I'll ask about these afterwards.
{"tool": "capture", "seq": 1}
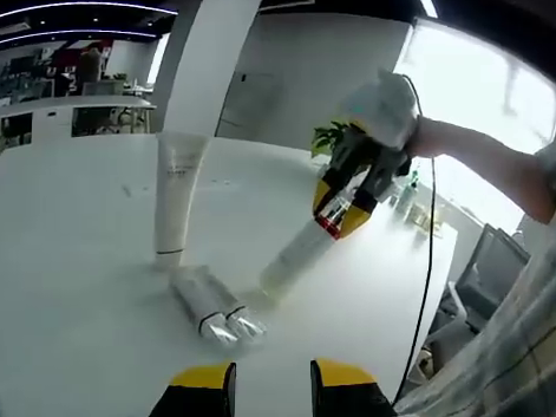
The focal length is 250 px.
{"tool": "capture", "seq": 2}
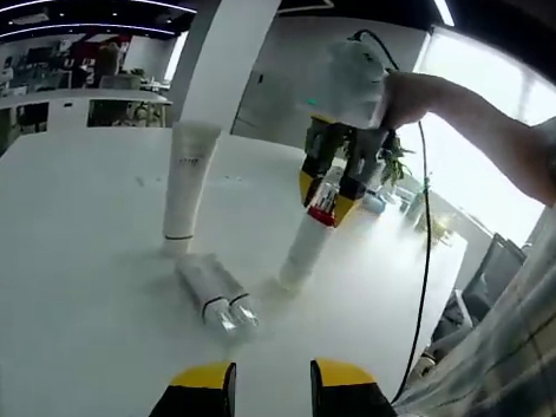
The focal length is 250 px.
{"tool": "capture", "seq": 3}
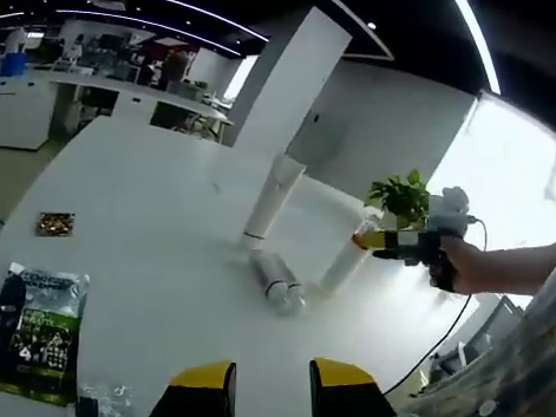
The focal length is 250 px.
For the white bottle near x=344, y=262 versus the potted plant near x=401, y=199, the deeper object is the potted plant.
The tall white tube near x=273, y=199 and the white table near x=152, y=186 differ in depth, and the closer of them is the tall white tube.
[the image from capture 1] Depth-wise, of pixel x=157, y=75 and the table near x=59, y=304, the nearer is the table near x=59, y=304.
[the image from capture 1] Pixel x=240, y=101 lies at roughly 3.29 metres from the camera.
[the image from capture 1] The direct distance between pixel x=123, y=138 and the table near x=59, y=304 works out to 0.80 metres.
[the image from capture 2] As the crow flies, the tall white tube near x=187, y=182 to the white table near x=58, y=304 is 0.21 metres.
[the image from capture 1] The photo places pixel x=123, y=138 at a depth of 0.81 metres.
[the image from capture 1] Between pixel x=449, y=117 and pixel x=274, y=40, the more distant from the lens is pixel x=274, y=40.
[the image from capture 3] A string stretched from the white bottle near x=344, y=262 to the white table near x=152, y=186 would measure 0.43 metres.
